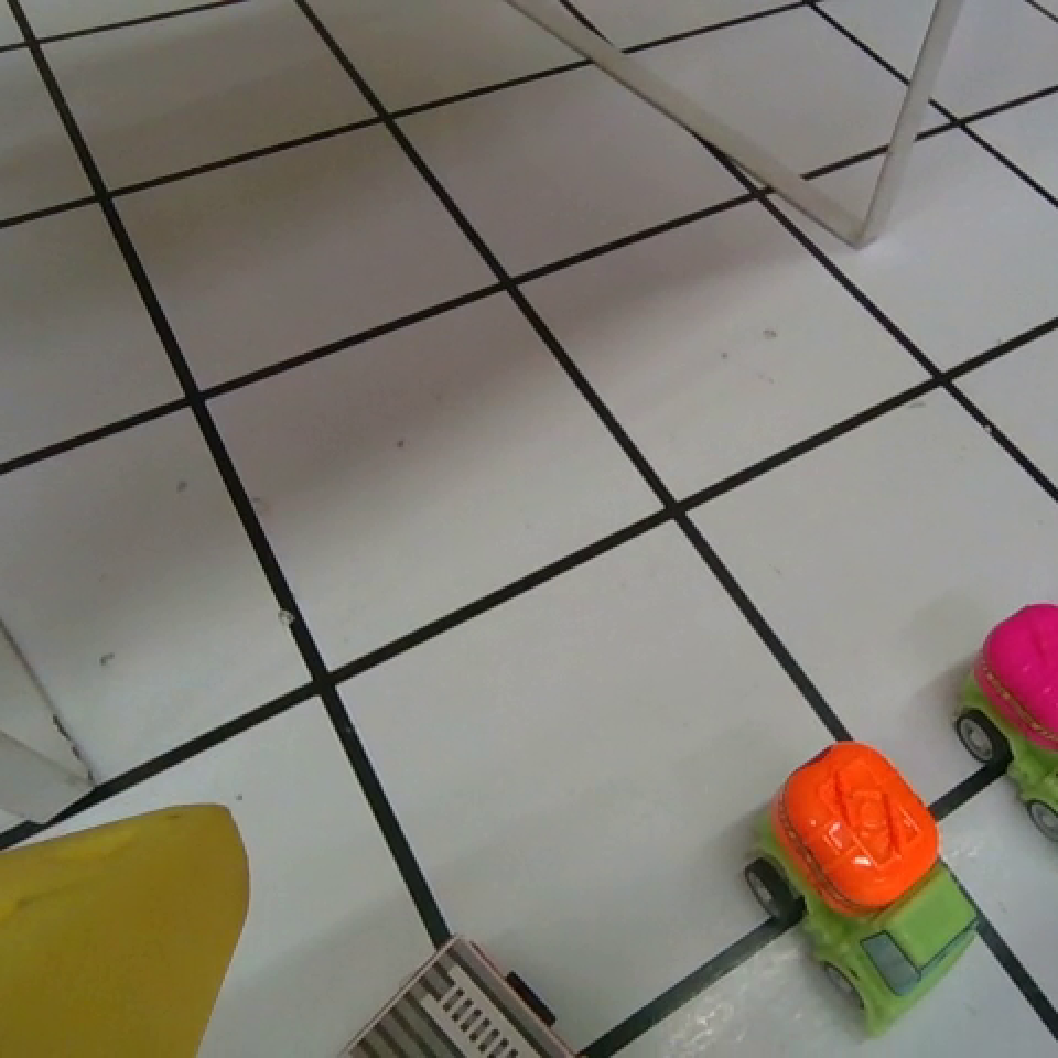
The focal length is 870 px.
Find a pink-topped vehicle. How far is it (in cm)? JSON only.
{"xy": [1045, 695], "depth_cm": 18.3}
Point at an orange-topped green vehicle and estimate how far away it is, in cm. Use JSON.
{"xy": [849, 838], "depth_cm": 16.2}
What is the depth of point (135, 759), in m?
0.195
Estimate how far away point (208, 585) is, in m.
0.218
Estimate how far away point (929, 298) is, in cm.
29.2
